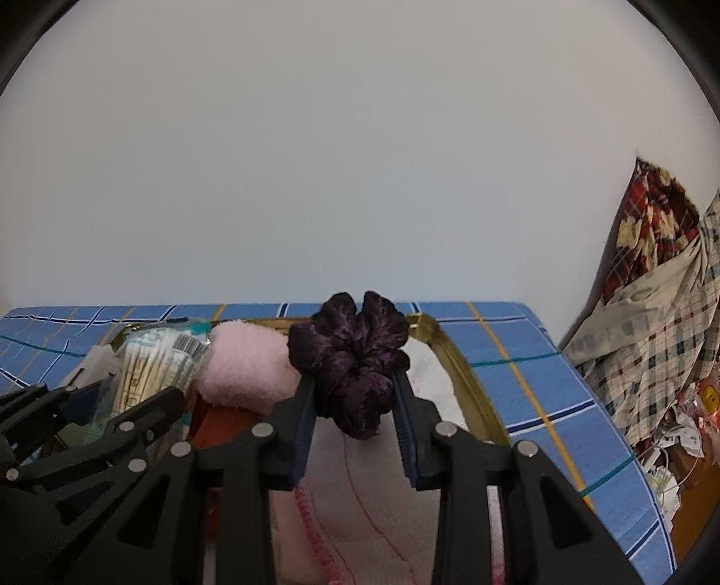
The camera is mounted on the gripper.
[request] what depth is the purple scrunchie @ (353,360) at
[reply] The camera is 13 cm from the purple scrunchie @ (353,360).
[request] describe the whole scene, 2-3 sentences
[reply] A black gripper holds a dark purple, ruffled fabric item above a gold-rimmed container on a blue plaid tablecloth. The container holds a fuzzy pink item, a white cloth with pink stitching and a clear pack of cotton swabs. Behind is a plain pale wall, with patterned fabric and some clutter at the right.
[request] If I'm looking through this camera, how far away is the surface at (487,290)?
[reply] The surface at (487,290) sits about 36 cm away.
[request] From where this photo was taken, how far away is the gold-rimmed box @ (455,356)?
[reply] I'd say 19 cm.
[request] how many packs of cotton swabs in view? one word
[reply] One
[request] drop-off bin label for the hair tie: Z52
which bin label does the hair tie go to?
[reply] Bin Z52
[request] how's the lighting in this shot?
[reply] It's fairly dim and even, but objects are still easy to make out.
